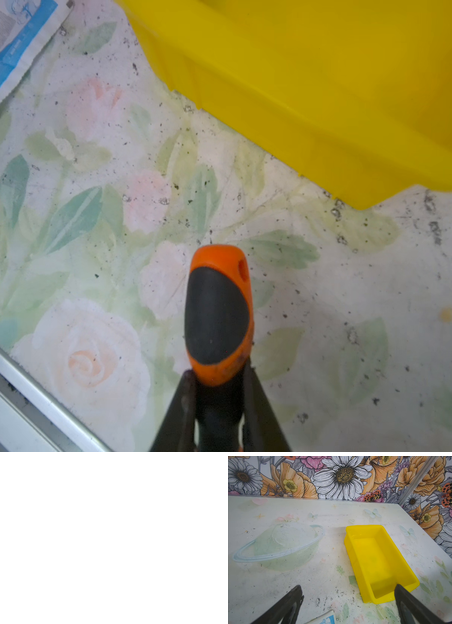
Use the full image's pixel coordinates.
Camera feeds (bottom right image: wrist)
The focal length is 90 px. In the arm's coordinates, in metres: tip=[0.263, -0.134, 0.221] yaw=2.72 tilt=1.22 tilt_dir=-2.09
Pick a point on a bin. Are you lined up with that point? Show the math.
Bin: at (378, 560)
Where the gripper would land, going straight down: (327, 615)
Gap right in the picture ≈ 0.179 m
Gap up in the picture ≈ 0.169 m
Picture right, in the arm's axes = (cos(yaw), sin(yaw)) = (cos(2.72), sin(2.72)) = (-0.912, 0.409)
Picture up, in the arm's axes = (-sin(yaw), cos(yaw)) = (-0.409, -0.912)
Move = gap right × picture right + gap up × picture up = 0.179 × (-0.912, 0.409) + 0.169 × (-0.409, -0.912) = (-0.232, -0.081) m
Goal = tip + move = (0.263, -0.134) + (-0.232, -0.081) = (0.031, -0.215) m
Length of the move = √((-0.232)² + (-0.081)²) = 0.246 m
Lined up (within 0.02 m)? 0.246 ≥ 0.02, so no
